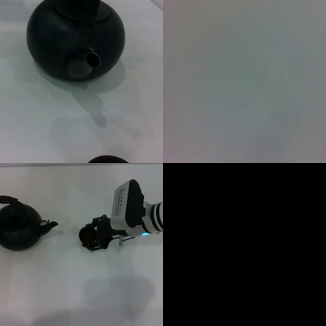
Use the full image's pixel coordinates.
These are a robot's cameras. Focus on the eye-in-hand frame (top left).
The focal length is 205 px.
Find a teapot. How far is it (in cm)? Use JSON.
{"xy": [76, 37], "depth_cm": 22.9}
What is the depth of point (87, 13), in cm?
22.2
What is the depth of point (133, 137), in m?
0.240
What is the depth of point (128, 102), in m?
0.278
